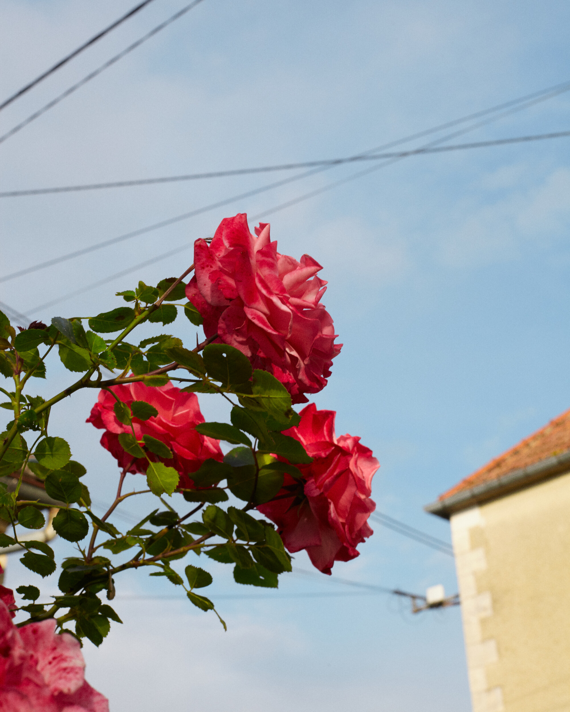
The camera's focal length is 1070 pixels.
Operator: From the camera, how far is the surface at (x=315, y=370)? (in m) Return JSON.
Robot: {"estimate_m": 0.542}
Operator: Not the pixel distance, the real one: how far is the green leaf at (x=248, y=484) from the rose bloom at (x=264, y=305)? (in m) Return JSON.
Robot: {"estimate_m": 0.096}
Operator: How far does the camera sit from the green leaf at (x=248, y=484)? (in m) Return JSON.
Robot: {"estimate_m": 0.551}
Operator: So how far away from us is the surface at (x=184, y=405) in this picture? (in m) Return JSON.
Robot: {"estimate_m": 0.576}
Operator: I need the actual distance from the surface at (x=101, y=587) to the surface at (x=315, y=370), not the on-screen one. (in m) Return JSON.
Robot: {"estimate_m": 0.156}
Operator: Checking: how far is the rose bloom at (x=264, y=305) from my camera right now? (in m) Return JSON.
Robot: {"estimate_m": 0.520}
Operator: Estimate the distance that separates the surface at (x=20, y=337) and the surface at (x=184, y=405). (in m) Return JSON.
Robot: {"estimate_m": 0.094}
